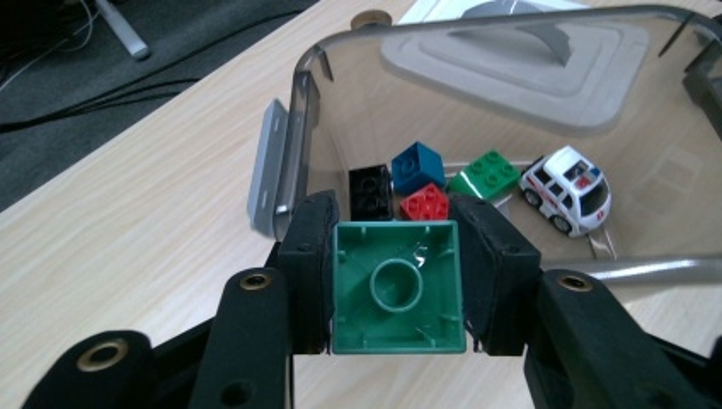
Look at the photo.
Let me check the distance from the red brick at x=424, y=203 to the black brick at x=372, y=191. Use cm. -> 4.2 centimetres.
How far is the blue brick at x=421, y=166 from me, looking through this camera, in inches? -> 11.3 inches.
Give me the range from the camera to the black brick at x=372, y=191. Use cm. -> 29.2 centimetres.
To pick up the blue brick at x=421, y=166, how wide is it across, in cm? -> 4.1 centimetres.
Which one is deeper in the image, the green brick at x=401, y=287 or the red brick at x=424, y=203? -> The red brick.
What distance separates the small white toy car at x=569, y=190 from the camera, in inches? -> 10.1 inches.
